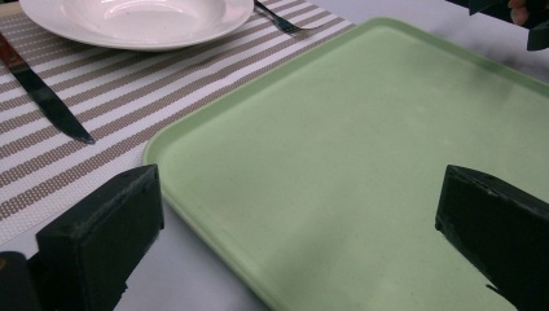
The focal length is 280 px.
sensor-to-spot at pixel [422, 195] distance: 20.3 centimeters
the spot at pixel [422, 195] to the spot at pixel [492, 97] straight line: 19.0 centimeters
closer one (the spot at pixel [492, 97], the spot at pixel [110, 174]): the spot at pixel [110, 174]
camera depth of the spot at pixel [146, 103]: 22.9 centimeters
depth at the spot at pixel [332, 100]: 26.1 centimeters
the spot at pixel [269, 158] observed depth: 20.6 centimeters
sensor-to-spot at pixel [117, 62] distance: 25.7 centimeters
